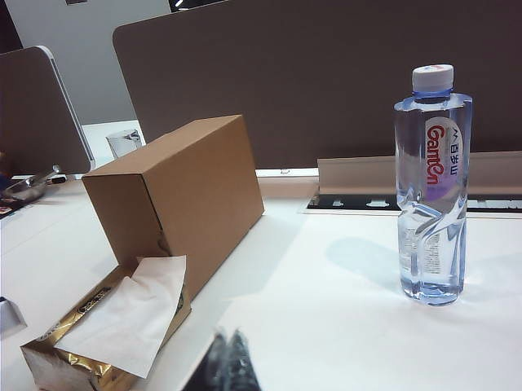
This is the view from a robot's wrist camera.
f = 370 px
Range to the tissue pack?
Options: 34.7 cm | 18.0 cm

34.7 cm

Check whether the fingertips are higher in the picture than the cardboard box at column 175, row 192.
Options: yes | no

no

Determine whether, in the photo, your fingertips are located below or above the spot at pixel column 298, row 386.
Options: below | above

above

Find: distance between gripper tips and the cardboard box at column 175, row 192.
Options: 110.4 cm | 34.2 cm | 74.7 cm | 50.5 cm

34.2 cm

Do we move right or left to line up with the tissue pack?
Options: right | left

left

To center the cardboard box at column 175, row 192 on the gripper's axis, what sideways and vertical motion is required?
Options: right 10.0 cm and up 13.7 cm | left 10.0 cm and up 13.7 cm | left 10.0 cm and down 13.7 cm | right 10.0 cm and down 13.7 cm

left 10.0 cm and down 13.7 cm

